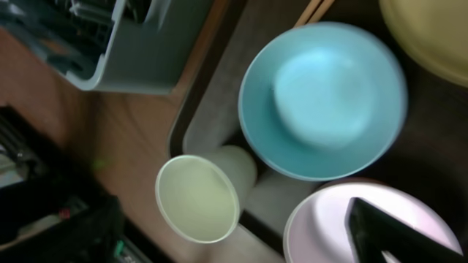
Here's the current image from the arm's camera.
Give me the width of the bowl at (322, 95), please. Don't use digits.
One hundred twenty-one millimetres.
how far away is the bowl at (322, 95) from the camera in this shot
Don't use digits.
Two hundred seventeen millimetres.
